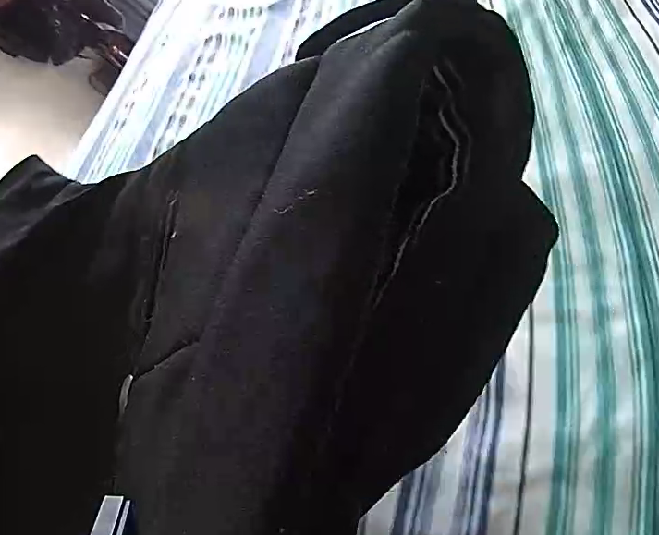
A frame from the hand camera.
How far away does the spot at (204, 515) sit from the point where this was shot? (in cm)
=> approx. 7.9 centimeters
How far away does the spot at (56, 49) sit from the point where this was shot? (in cm)
=> approx. 226.7 centimeters
How far away does the spot at (462, 489) sit from the point where this was shot? (in cm)
=> approx. 23.2 centimeters
How far away does the spot at (370, 203) sit from the point where this was shot? (in cm)
=> approx. 9.0 centimeters
How far away does the spot at (121, 56) sit from the point where this was shot? (in cm)
=> approx. 242.5 centimeters
How far away does the spot at (30, 87) sit from the point where this was shot? (in cm)
=> approx. 230.3 centimeters
From this vantage point, how far off is the spot at (508, 530)? (in cm)
=> approx. 20.8 centimeters
